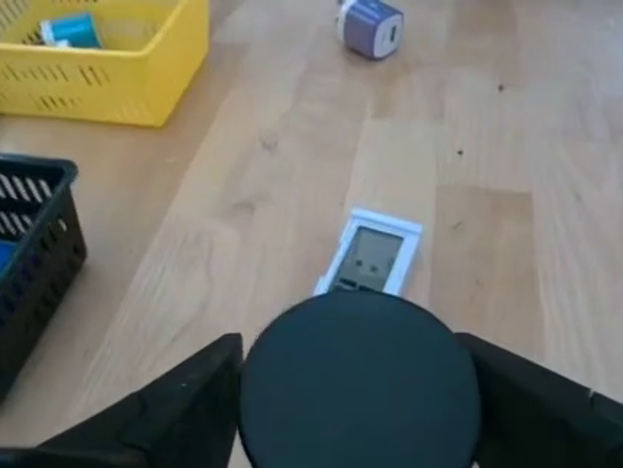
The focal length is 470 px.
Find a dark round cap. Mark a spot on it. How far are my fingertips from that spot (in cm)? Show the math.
Where the fingertips would meet: pixel (343, 349), depth: about 11.0 cm
Dark round cap: pixel (359, 426), depth: about 8.1 cm
Ahead = object depth - fingertip depth = 8.1 - 11.0 = -2.9 cm
Right of the fingertips: about 0.0 cm
Down from the fingertips: about 0.8 cm
Total distance = sqrt(ahead^2 + right^2 + down^2) = sqrt((-2.9)^2 + 0.0^2 + 0.8^2) = 3.0 cm
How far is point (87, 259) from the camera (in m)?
0.239
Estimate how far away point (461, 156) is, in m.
0.263
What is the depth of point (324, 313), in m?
0.094
